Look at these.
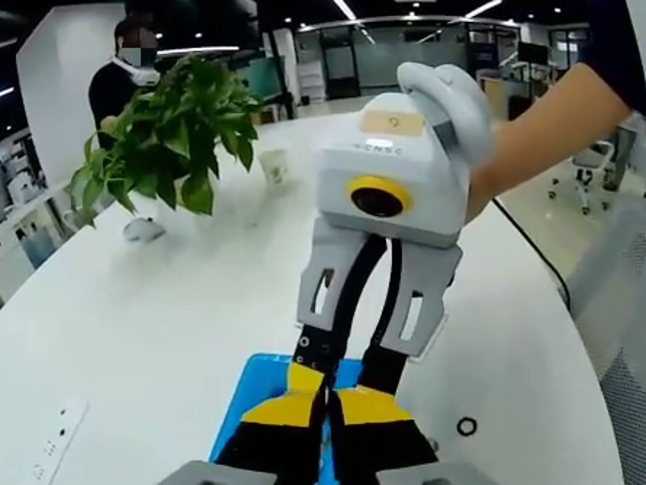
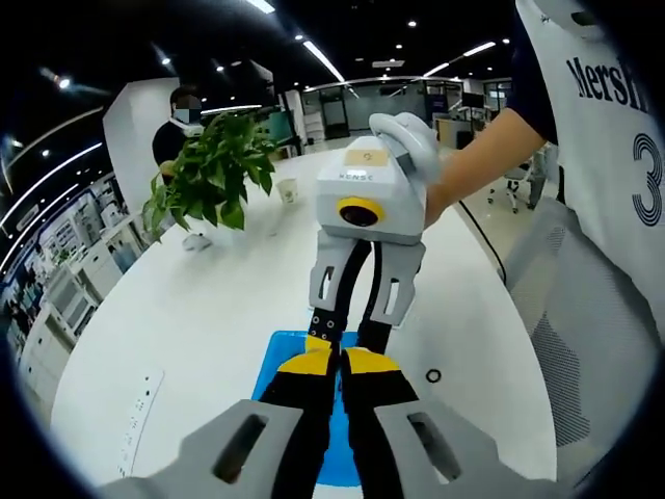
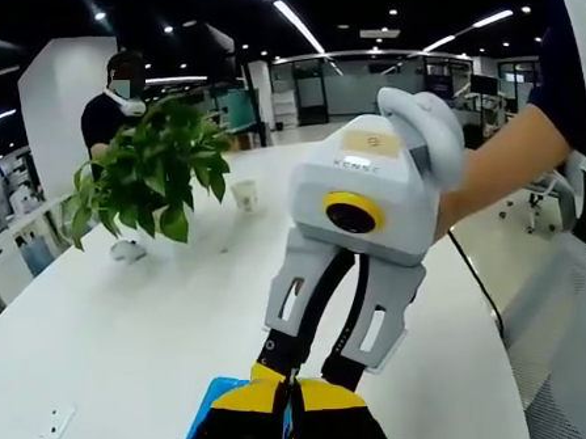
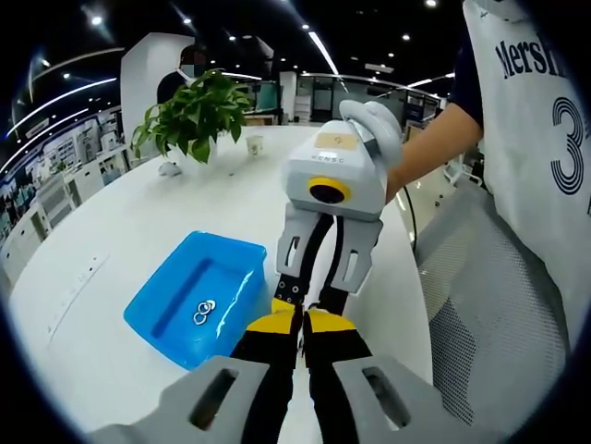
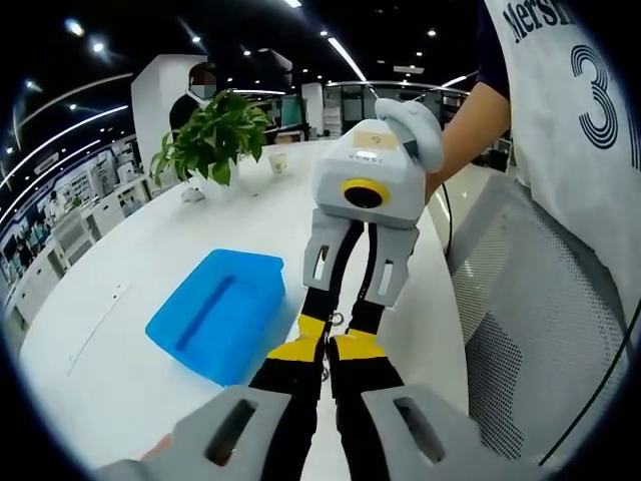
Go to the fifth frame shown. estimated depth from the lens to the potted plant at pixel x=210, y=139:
42 centimetres
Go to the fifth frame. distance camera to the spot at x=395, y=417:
4 centimetres
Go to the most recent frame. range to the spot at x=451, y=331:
20 centimetres
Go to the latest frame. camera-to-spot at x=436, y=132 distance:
10 centimetres
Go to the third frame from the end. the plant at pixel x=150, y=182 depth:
41 centimetres
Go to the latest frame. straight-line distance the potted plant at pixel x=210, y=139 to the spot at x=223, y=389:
51 centimetres
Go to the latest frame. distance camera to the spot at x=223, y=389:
16 centimetres
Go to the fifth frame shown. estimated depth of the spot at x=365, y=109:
540 centimetres
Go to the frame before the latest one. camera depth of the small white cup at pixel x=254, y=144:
69 centimetres
